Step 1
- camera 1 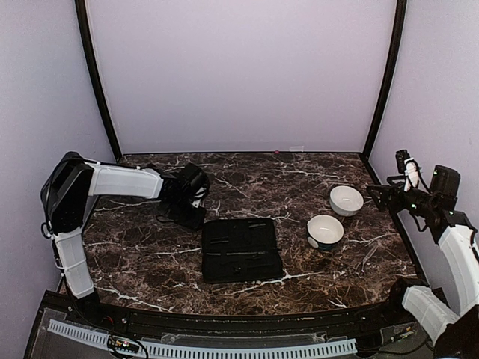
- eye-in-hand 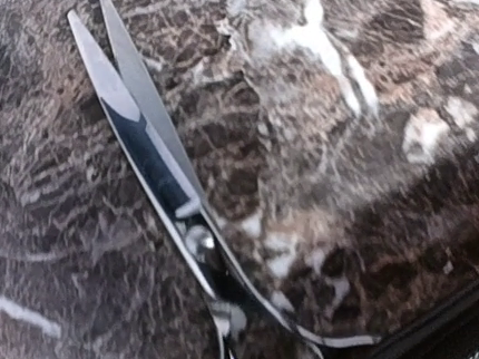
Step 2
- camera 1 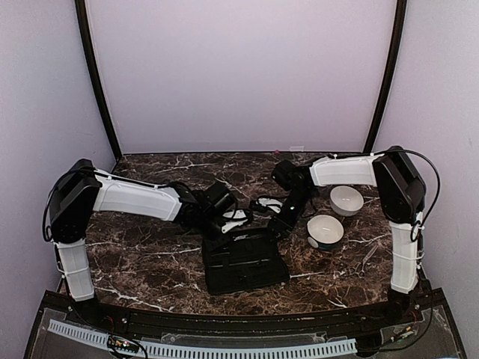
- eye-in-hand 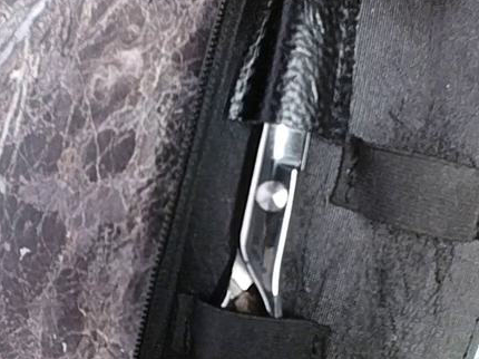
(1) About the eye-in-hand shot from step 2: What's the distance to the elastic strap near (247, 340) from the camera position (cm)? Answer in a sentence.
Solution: Seen from the camera, the elastic strap near (247, 340) lies at a depth of 8.8 centimeters.
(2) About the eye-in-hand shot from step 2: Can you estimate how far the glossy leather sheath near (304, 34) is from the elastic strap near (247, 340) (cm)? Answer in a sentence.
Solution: The vector from the elastic strap near (247, 340) to the glossy leather sheath near (304, 34) has a length of 7.7 centimeters.
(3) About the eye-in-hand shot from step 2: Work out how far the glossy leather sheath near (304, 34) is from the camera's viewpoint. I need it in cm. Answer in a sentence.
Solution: Seen from the camera, the glossy leather sheath near (304, 34) lies at a depth of 9.1 centimeters.
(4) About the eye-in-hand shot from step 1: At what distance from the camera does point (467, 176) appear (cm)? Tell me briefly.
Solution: Point (467, 176) has a depth from the camera of 10.1 centimeters.
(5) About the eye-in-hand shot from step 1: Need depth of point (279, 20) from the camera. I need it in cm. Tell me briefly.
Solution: The camera sees point (279, 20) at a depth of 9.9 centimeters.
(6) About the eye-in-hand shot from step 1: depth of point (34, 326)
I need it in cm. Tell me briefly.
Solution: The camera sees point (34, 326) at a depth of 10.2 centimeters.
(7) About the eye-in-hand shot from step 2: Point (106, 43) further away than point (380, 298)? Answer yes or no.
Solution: yes
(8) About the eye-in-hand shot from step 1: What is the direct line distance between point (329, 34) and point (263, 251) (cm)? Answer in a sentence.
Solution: The vector from point (329, 34) to point (263, 251) has a length of 6.3 centimeters.
